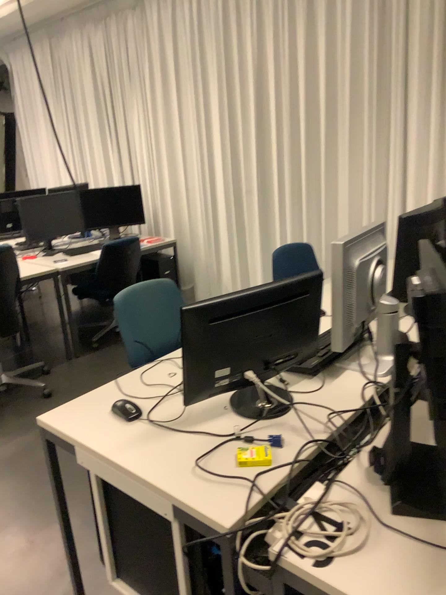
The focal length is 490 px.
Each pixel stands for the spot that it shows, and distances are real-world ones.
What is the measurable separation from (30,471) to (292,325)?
5.73 feet

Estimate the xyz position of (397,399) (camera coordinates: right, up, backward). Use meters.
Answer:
(0.40, -0.25, -1.13)

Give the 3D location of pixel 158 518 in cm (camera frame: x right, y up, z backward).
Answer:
(-17, -62, -134)

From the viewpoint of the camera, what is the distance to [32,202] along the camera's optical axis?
13.4 feet

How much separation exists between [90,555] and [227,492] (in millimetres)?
1004

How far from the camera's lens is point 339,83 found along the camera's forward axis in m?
3.31

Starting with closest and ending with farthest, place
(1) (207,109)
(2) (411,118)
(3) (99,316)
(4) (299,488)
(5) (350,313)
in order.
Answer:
(4) (299,488) < (5) (350,313) < (2) (411,118) < (1) (207,109) < (3) (99,316)

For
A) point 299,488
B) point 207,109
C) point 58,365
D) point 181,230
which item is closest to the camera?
point 299,488

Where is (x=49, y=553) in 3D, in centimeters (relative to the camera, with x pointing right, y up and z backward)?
(-68, -103, -194)

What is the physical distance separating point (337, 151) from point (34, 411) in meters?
2.66

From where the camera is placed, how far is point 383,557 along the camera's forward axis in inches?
36.9

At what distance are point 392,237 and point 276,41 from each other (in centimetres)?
228

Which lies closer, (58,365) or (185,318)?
(185,318)

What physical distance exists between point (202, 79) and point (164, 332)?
267 cm

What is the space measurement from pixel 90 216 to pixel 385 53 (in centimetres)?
272

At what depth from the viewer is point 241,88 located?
3.86 metres

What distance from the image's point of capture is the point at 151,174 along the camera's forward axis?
189 inches

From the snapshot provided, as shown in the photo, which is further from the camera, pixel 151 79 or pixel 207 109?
pixel 151 79

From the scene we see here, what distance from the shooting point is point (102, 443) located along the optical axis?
1359 millimetres

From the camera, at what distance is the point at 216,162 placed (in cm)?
422

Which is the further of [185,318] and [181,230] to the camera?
[181,230]

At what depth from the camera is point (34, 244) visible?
4.20 m

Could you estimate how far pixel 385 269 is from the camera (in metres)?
1.72
